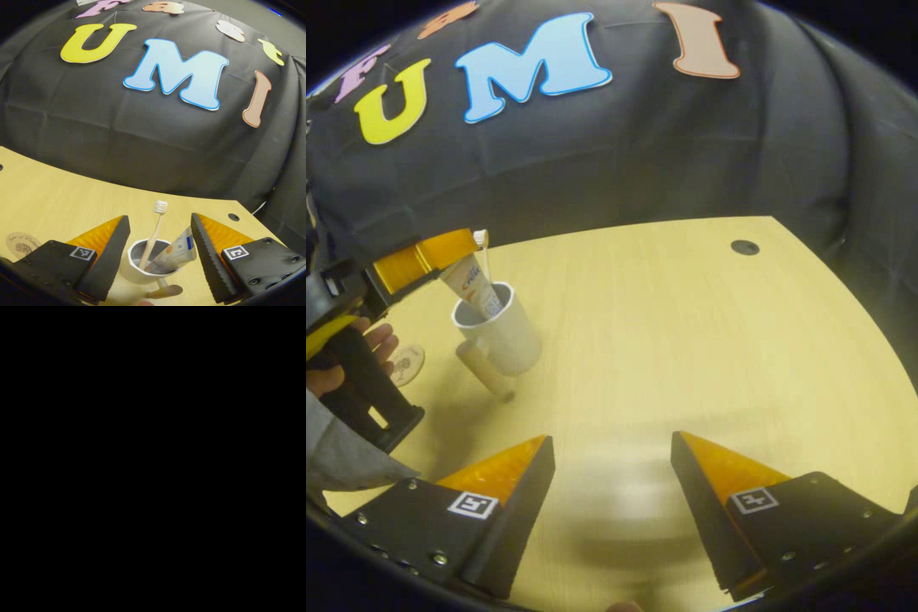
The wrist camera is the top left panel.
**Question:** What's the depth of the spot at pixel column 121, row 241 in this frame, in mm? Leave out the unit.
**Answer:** 103

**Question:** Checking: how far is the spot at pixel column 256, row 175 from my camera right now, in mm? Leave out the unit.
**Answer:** 660

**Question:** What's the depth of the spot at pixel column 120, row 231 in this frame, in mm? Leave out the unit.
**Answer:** 107

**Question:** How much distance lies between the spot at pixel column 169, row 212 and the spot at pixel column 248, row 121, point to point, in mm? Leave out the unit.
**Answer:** 579

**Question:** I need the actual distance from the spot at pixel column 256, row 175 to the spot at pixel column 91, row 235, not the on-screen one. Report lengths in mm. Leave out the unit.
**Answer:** 872

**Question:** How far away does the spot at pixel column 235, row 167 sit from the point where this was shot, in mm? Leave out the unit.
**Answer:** 634

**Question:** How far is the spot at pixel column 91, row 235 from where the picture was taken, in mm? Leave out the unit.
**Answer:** 92

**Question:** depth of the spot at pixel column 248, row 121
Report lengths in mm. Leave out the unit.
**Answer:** 555

